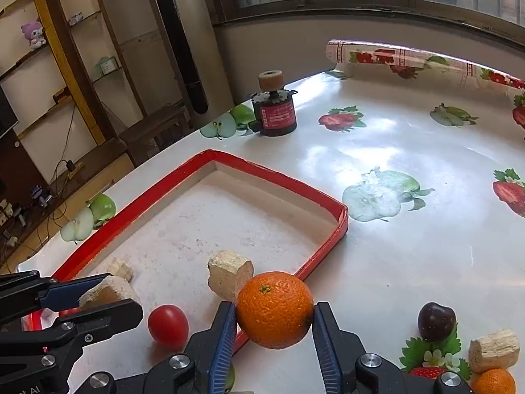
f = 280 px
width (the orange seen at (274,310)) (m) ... 0.034
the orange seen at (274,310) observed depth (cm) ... 11.2
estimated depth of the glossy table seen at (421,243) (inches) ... 8.5
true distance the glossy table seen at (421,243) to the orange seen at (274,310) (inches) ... 6.7
